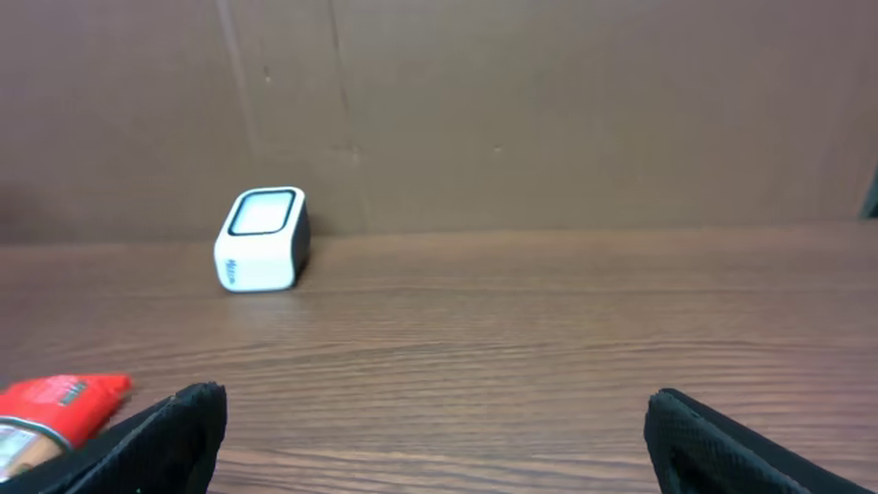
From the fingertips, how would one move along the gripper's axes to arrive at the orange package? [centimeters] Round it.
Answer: left: 28 cm / down: 17 cm / forward: 17 cm
